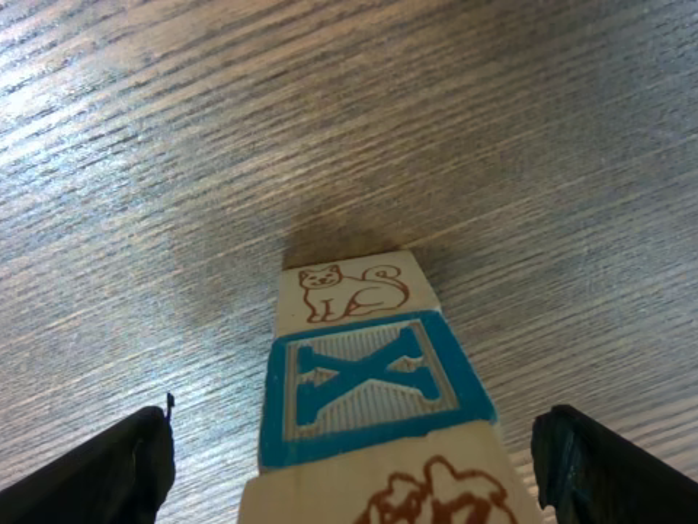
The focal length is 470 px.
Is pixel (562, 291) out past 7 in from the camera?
Nope.
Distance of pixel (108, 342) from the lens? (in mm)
Maybe 115 mm.
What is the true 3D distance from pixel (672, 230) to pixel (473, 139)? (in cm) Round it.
That's roughly 6 cm.
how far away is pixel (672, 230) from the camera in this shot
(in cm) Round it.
12 cm from the camera.
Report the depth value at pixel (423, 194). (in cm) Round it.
Looks like 11 cm.
